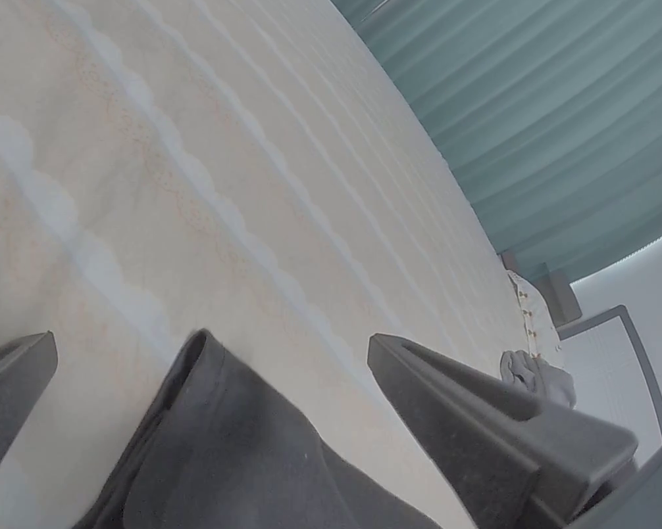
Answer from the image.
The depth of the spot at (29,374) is 67 millimetres.
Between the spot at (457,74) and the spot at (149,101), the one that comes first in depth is the spot at (149,101).
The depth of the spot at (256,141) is 220 millimetres.
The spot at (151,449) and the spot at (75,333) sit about 47 millimetres from each other.
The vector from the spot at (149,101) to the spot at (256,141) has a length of 85 millimetres.
